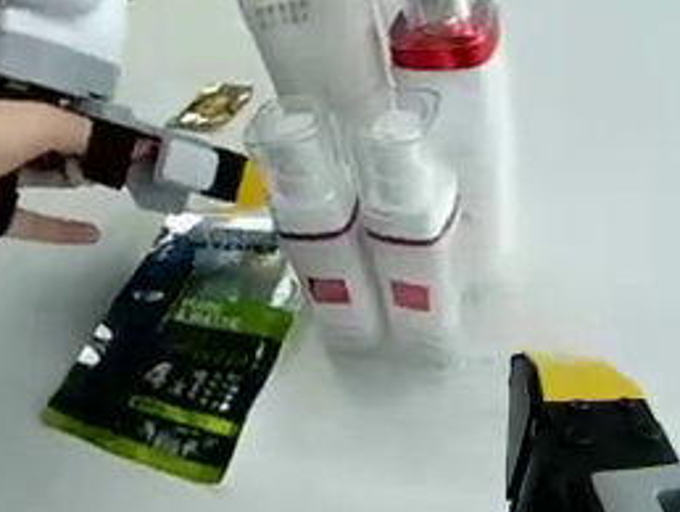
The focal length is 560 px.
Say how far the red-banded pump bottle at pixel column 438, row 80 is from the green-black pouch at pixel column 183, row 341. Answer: I get 182 millimetres.
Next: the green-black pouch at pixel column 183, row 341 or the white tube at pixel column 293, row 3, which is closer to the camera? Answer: Should be the white tube.
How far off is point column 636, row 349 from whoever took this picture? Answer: Approximately 216 millimetres.
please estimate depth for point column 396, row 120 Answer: About 166 millimetres.
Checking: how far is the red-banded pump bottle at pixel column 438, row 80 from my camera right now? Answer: 181 millimetres, roughly.
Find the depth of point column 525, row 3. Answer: Point column 525, row 3 sits about 433 millimetres away.
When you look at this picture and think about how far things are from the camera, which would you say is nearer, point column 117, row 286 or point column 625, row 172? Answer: It's point column 625, row 172.
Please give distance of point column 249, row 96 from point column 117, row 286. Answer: They're about 209 millimetres apart.
